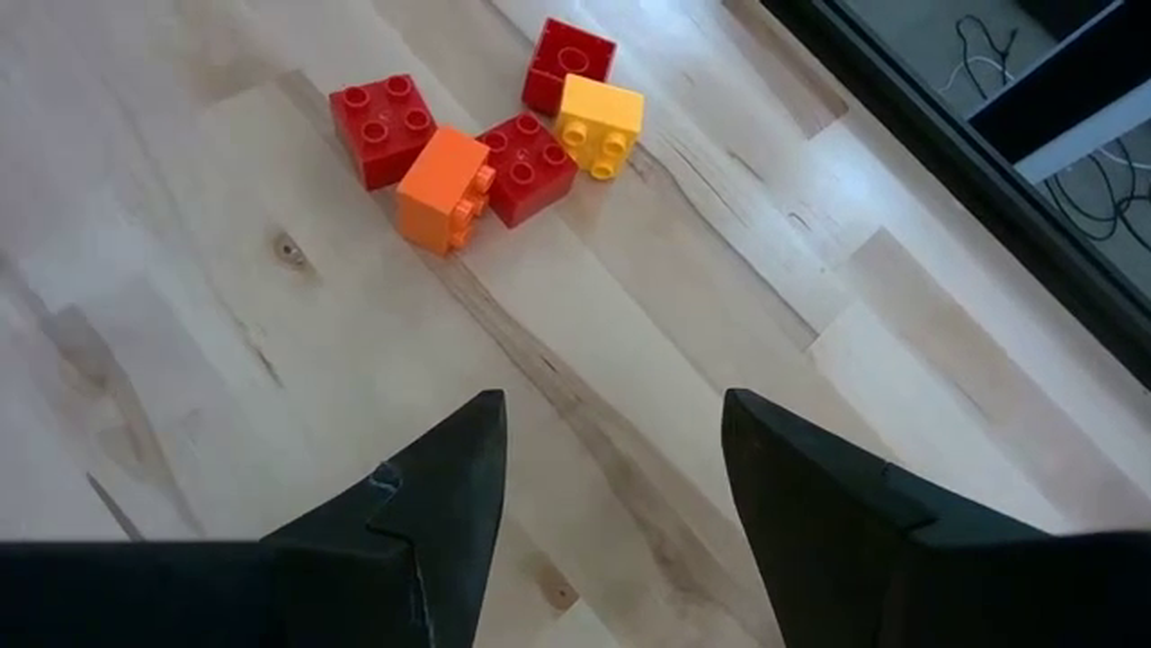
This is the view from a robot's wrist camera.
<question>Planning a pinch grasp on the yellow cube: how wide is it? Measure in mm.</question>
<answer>The yellow cube: about 31 millimetres.</answer>
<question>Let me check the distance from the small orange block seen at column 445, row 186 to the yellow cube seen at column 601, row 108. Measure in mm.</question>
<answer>70 millimetres</answer>
